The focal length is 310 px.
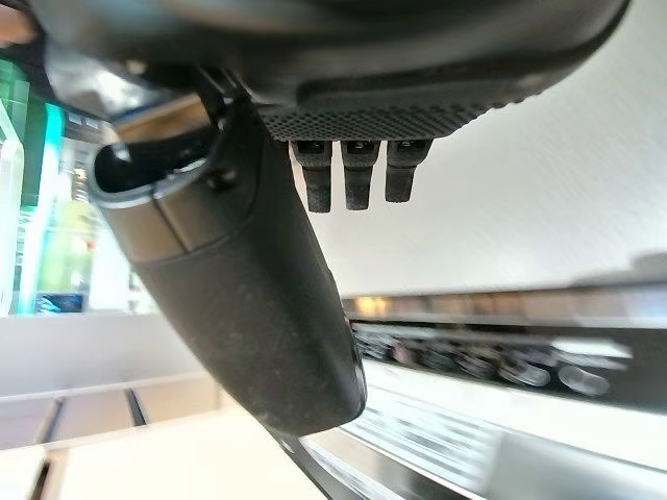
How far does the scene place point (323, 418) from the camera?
8.4cm

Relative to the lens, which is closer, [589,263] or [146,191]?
[146,191]

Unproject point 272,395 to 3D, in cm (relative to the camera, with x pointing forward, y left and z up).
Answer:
(7.4, 1.4, -3.2)

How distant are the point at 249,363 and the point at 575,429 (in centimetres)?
12.6

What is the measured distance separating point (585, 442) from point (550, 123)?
0.152 metres

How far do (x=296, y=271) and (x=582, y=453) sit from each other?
13.0 centimetres

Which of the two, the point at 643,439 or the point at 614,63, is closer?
the point at 643,439

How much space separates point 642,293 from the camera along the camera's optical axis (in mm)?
119

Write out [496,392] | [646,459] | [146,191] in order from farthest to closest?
[496,392] > [646,459] > [146,191]

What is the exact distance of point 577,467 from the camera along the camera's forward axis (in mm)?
114

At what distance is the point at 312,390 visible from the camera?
0.076 meters

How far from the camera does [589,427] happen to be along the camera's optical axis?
11.4 centimetres

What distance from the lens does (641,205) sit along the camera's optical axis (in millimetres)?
137

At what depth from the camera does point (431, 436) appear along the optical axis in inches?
6.48

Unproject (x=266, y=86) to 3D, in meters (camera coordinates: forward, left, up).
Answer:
(0.051, 0.011, 0.028)

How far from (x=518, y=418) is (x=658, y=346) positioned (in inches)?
2.23

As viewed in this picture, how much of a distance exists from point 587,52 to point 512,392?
0.132 m

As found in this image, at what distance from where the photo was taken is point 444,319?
189 millimetres

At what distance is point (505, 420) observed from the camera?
5.39 inches

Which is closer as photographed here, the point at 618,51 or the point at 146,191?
the point at 146,191

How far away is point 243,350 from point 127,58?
52 mm

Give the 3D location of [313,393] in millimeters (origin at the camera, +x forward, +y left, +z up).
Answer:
(77, 5, -33)

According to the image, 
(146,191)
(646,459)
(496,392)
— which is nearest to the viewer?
(146,191)
